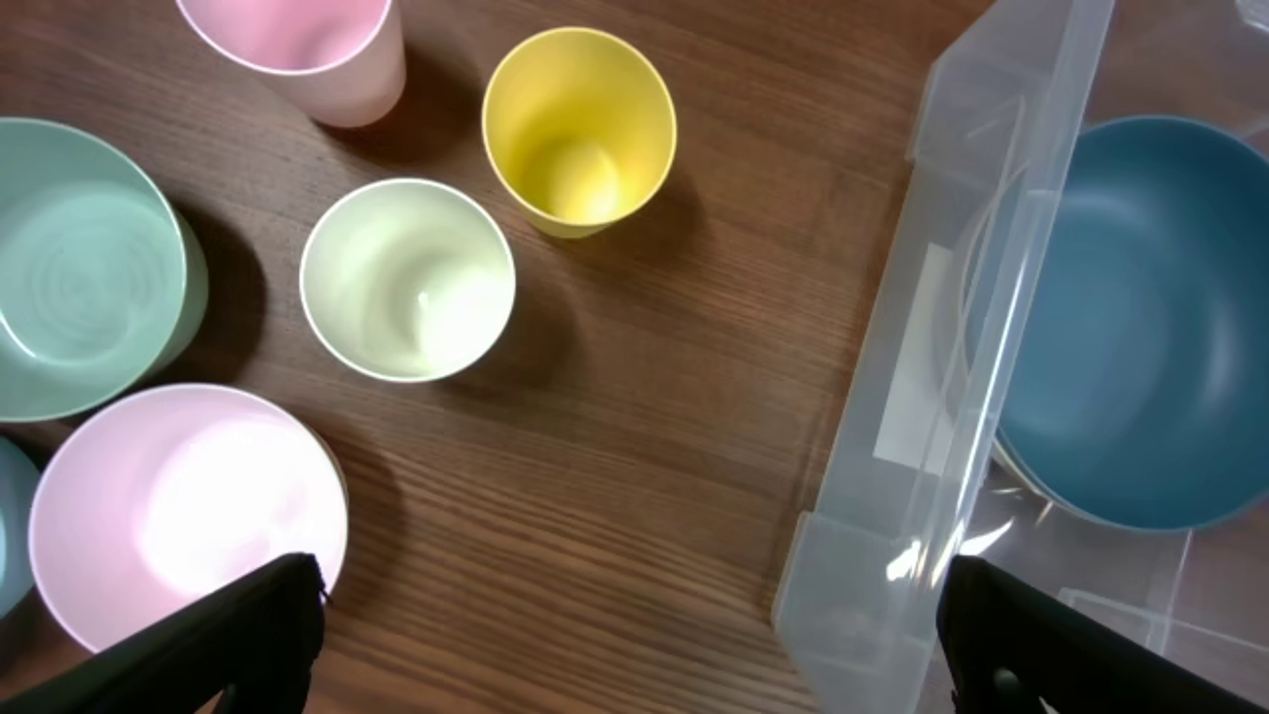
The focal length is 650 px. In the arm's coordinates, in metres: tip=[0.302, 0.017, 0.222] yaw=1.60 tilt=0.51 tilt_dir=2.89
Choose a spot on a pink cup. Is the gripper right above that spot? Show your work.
Pink cup: at (320, 48)
Spot straight below the gripper: (563, 438)
Offset right in the image ≈ -0.122 m
Offset up in the image ≈ 0.193 m
Image right, in the arm's axes = (cos(yaw), sin(yaw)) = (cos(1.60), sin(1.60)) = (-0.029, 1.000)
Image up, in the arm's axes = (-sin(yaw), cos(yaw)) = (-1.000, -0.029)
Move = offset right × image right + offset up × image up = -0.122 × (-0.029, 1.000) + 0.193 × (-1.000, -0.029) = (-0.189, -0.128) m
Target = tip + move = (0.302, 0.017) + (-0.189, -0.128) = (0.113, -0.111) m
Length of the move = √((-0.189)² + (-0.128)²) = 0.228 m
Lined up (within 0.02 m)? 0.228 ≥ 0.02, so no
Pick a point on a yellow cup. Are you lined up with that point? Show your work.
Yellow cup: at (579, 125)
Spot straight below the gripper: (563, 438)
Offset right in the image ≈ 0.006 m
Offset up in the image ≈ 0.156 m
Image right, in the arm's axes = (cos(yaw), sin(yaw)) = (cos(1.60), sin(1.60)) = (-0.029, 1.000)
Image up, in the arm's axes = (-sin(yaw), cos(yaw)) = (-1.000, -0.029)
Move = offset right × image right + offset up × image up = 0.006 × (-0.029, 1.000) + 0.156 × (-1.000, -0.029) = (-0.156, 0.001) m
Target = tip + move = (0.302, 0.017) + (-0.156, 0.001) = (0.146, 0.018) m
Length of the move = √((-0.156)² + 0.001²) = 0.156 m
Lined up (within 0.02 m)? 0.156 ≥ 0.02, so no
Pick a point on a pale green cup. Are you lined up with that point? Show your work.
Pale green cup: at (104, 268)
Spot straight below the gripper: (563, 438)
Offset right in the image ≈ -0.216 m
Offset up in the image ≈ 0.080 m
Image right, in the arm's axes = (cos(yaw), sin(yaw)) = (cos(1.60), sin(1.60)) = (-0.029, 1.000)
Image up, in the arm's axes = (-sin(yaw), cos(yaw)) = (-1.000, -0.029)
Move = offset right × image right + offset up × image up = -0.216 × (-0.029, 1.000) + 0.080 × (-1.000, -0.029) = (-0.074, -0.218) m
Target = tip + move = (0.302, 0.017) + (-0.074, -0.218) = (0.228, -0.201) m
Length of the move = √((-0.074)² + (-0.218)²) = 0.230 m
Lined up (within 0.02 m)? 0.230 ≥ 0.02, so no
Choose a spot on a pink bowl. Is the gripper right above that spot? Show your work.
Pink bowl: at (191, 486)
Spot straight below the gripper: (563, 438)
Offset right in the image ≈ -0.176 m
Offset up in the image ≈ -0.023 m
Image right, in the arm's axes = (cos(yaw), sin(yaw)) = (cos(1.60), sin(1.60)) = (-0.029, 1.000)
Image up, in the arm's axes = (-sin(yaw), cos(yaw)) = (-1.000, -0.029)
Move = offset right × image right + offset up × image up = -0.176 × (-0.029, 1.000) + (-0.023) × (-1.000, -0.029) = (0.028, -0.175) m
Target = tip + move = (0.302, 0.017) + (0.028, -0.175) = (0.330, -0.158) m
Length of the move = √(0.028² + (-0.175)²) = 0.177 m
Lined up (within 0.02 m)? 0.177 ≥ 0.02, so no
